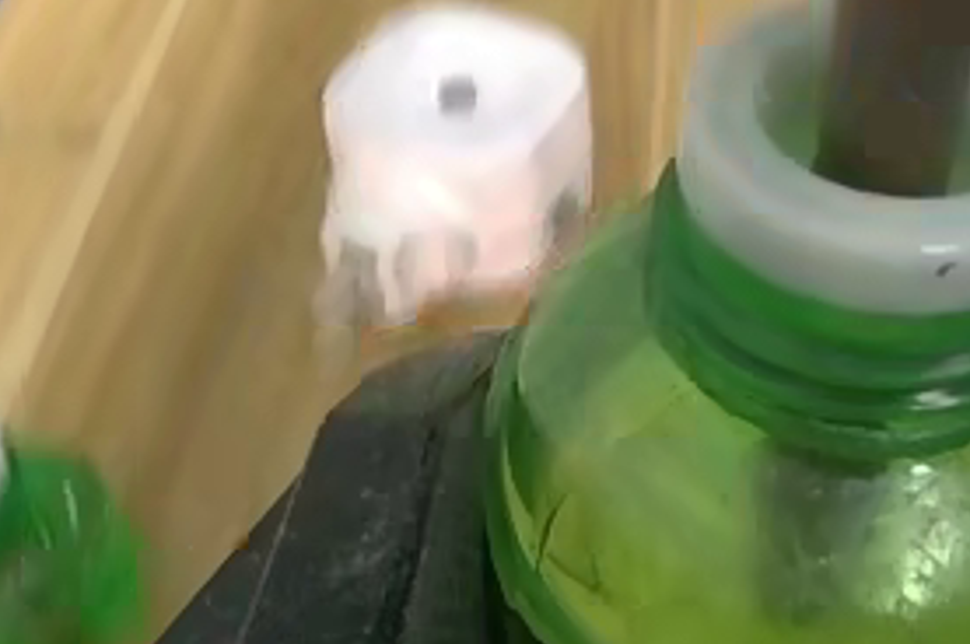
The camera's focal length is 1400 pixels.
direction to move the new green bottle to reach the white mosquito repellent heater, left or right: left
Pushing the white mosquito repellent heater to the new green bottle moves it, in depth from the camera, closer
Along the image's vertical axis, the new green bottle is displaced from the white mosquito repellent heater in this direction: down.
